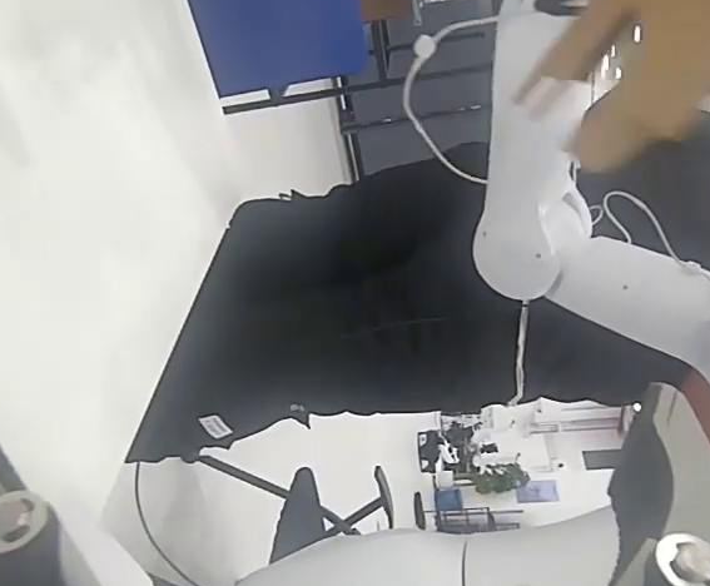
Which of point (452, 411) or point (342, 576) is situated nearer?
point (342, 576)

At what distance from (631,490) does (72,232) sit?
366 mm

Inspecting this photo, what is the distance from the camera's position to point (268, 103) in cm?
196.8

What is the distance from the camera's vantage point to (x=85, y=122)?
0.41 meters

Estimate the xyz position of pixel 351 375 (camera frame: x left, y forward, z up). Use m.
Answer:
(0.005, 0.885, -0.122)

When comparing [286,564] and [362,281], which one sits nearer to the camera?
[286,564]

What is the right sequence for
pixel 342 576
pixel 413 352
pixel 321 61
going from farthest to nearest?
pixel 413 352, pixel 321 61, pixel 342 576

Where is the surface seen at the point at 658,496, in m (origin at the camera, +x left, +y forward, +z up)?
(-0.052, 0.098, -0.035)

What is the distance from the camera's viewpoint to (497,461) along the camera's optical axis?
18.532 ft

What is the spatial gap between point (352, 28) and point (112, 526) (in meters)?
1.29

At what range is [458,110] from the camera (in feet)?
15.41

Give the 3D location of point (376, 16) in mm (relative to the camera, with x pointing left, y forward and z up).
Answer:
(-29, 841, 369)

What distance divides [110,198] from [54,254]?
8.6 centimetres

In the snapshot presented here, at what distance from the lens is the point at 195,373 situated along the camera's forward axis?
90.1 centimetres

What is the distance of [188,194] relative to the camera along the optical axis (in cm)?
56.6

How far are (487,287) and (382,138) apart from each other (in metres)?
4.60

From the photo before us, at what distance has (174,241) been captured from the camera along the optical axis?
1.715 ft

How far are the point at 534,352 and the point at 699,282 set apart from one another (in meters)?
0.31

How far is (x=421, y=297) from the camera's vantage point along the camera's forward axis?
86.2 cm

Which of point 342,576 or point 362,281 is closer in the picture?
point 342,576

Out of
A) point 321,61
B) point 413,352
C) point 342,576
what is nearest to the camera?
point 342,576

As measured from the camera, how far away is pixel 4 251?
319 mm

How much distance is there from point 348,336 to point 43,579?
0.80 meters
